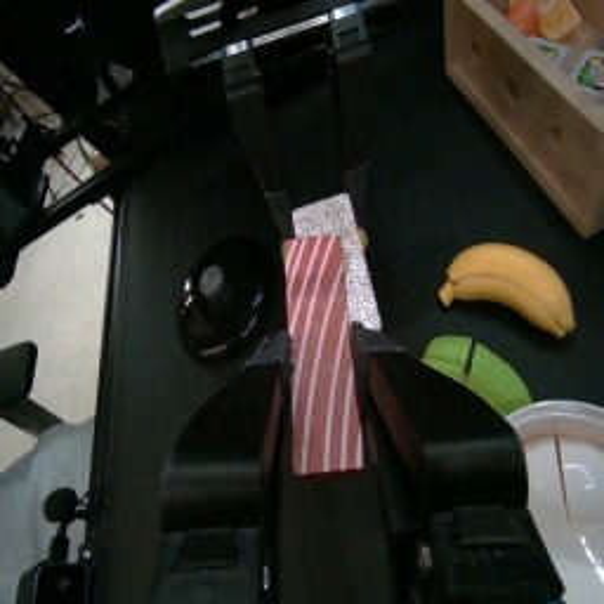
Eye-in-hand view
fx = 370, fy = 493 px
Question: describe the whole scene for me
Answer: a black gripper is holding a red and white striped piece over a dark tabletop, with a second gripper at a patterned white piece just beyond it. around them are a black lid with a knob, a yellow banana, a green object with a slit and a white dish. a wooden box with some colorful items sits in the top right corner.

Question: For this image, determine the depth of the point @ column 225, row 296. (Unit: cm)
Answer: 37.4 cm

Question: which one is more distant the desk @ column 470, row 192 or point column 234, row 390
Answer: the desk @ column 470, row 192

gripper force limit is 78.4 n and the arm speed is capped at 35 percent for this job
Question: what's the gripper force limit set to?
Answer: the gripper force limit is 78.4 n.

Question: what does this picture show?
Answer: two black robot grippers meeting at a striped piece and a speckled piece above a black table with toy-like food and dishes on it.

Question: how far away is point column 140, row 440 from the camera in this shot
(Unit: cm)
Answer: 37.2 cm

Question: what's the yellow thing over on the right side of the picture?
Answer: a banana

